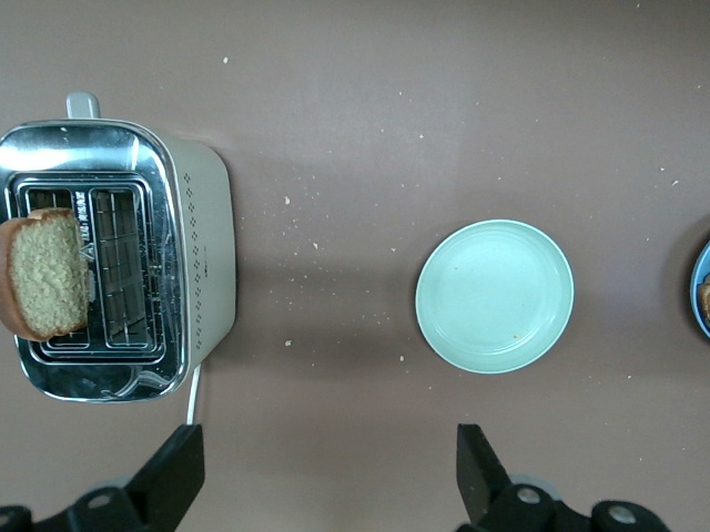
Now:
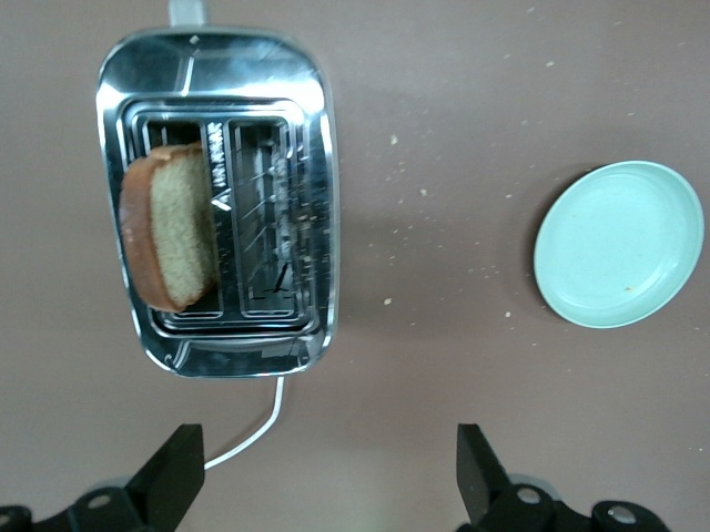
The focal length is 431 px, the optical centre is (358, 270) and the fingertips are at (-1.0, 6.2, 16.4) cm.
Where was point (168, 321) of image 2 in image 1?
[45, 350]
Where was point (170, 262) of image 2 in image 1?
[33, 299]
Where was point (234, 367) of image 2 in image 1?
[100, 391]
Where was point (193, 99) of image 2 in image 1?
[64, 173]
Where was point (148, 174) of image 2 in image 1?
[12, 230]
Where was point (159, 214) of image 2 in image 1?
[22, 261]
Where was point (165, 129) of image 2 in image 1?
[54, 195]
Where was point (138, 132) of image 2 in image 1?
[21, 197]
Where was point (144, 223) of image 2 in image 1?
[3, 268]
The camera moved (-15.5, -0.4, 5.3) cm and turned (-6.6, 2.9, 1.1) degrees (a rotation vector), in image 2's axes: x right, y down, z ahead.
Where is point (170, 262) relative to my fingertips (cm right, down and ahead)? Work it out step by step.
Same point in image 1: (33, 299)
Lens distortion: small
Corrected for the turn = (33, 299) rotated by (6.6, -2.9, -1.1) degrees = (-2, 256)
Parallax in x = -2 - 170 = -172 px
Pixels from centre = -2 - 358 = -360 px
Depth = (focal length * move right - pixels from centre * move ahead) / parallax = (431 * (-15.5) - (-360) * 5.3) / (-172) = (-6680.5 - (-1908)) / (-172) = -4772.5 / (-172) = 27.7 cm
Right of the camera = (x - centre x) * depth / focal length = (170 - 358) * 27.7 / 431 = -12.1 cm
Down from the camera = (y - centre y) * depth / focal length = (262 - 270) * 27.7 / 431 = -0.5 cm
From the fingertips = (right, down, depth) - fingertips = (-12.1, -0.5, 27.7) - (-1.0, 6.2, 16.4) = (-11.1, -6.7, 11.3) cm
Between the fingers? no
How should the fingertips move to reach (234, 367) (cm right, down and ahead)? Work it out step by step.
Same point in image 1: (100, 391)
Lens distortion: small
Corrected for the turn = (100, 391) rotated by (6.6, -2.9, -1.1) degrees = (79, 347)
Parallax in x = 79 - 234 = -155 px
Pixels from centre = 79 - 358 = -279 px
Depth = (focal length * move right - pixels from centre * move ahead) / parallax = (431 * (-15.5) - (-279) * 5.3) / (-155) = (-6680.5 - (-1478.7)) / (-155) = -5201.8 / (-155) = 33.6 cm
Right of the camera = (x - centre x) * depth / focal length = (234 - 358) * 33.6 / 431 = -9.7 cm
Down from the camera = (y - centre y) * depth / focal length = (367 - 270) * 33.6 / 431 = 7.6 cm
From the fingertips = (right, down, depth) - fingertips = (-9.7, 7.6, 33.6) - (-1.0, 6.2, 16.4) = (-8.7, 1.4, 17.2) cm
Between the fingers? no
